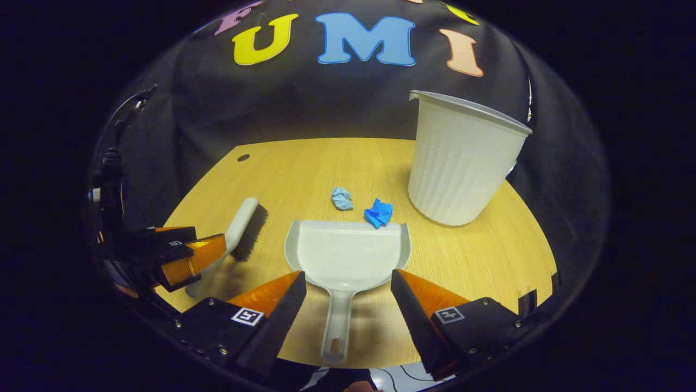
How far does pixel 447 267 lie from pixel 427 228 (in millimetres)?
97

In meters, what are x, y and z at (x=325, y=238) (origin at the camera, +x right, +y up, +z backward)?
(-0.043, -0.078, -0.305)

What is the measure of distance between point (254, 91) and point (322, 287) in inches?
29.01

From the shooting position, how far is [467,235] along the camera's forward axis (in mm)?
295

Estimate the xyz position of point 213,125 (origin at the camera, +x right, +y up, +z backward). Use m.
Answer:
(-0.629, 0.395, -0.552)

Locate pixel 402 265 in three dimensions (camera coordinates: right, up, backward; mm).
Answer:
(84, -116, -247)

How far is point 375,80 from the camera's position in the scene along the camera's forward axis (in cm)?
44.7

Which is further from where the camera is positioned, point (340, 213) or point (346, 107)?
point (346, 107)

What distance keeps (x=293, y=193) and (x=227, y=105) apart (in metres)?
0.58

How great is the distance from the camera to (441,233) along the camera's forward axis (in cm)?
30.6

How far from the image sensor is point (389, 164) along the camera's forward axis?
48.9 cm

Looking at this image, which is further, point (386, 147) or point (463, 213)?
point (386, 147)

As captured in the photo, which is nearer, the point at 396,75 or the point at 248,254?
the point at 248,254

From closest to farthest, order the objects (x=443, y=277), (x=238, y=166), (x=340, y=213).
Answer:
(x=443, y=277) → (x=340, y=213) → (x=238, y=166)

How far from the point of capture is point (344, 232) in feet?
1.03

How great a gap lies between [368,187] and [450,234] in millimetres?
223

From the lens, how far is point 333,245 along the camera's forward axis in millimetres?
295

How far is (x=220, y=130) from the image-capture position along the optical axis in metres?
0.58

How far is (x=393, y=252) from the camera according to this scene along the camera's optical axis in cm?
27.9

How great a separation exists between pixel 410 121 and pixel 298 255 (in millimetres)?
605

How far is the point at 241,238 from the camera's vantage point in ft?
0.99

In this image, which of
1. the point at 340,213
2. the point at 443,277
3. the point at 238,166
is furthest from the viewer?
the point at 238,166

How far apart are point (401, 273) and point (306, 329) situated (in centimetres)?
18.2
